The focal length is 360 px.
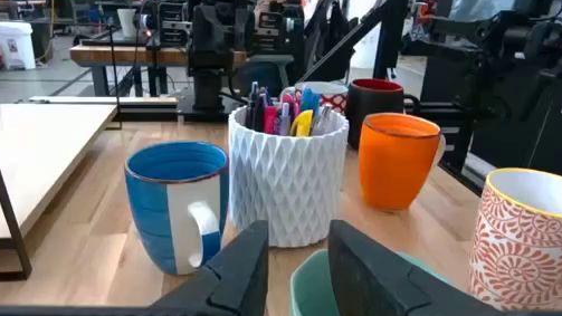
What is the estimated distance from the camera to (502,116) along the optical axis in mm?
856

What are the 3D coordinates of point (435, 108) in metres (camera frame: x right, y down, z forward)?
(0.347, -0.110, 0.828)

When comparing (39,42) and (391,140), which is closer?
(391,140)

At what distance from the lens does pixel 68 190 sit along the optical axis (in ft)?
1.467

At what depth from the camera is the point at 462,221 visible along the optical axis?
0.436 metres

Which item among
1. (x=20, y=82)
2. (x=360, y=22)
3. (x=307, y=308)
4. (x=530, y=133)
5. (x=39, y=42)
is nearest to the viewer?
(x=307, y=308)

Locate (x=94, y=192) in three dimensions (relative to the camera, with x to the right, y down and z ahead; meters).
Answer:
(-0.235, 0.044, 0.446)

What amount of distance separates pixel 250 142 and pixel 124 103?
536mm

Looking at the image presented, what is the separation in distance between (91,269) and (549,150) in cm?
263.4

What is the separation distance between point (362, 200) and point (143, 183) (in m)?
0.290

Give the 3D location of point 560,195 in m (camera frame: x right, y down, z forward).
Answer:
(0.235, 0.032, 0.307)

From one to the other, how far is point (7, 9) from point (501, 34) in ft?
19.244

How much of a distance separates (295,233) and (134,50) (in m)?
1.556

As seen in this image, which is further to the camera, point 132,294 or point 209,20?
point 209,20

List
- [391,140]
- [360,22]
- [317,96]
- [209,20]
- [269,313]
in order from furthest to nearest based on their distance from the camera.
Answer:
[360,22] → [209,20] → [391,140] → [317,96] → [269,313]

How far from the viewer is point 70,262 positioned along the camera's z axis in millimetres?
325

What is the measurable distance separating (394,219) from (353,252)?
0.371 meters

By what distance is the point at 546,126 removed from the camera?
223.3cm

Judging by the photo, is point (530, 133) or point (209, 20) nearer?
point (209, 20)

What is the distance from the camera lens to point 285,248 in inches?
14.41

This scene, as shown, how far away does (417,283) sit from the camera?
0.067 metres

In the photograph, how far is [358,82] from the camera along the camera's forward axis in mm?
612

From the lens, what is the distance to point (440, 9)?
118.17 inches
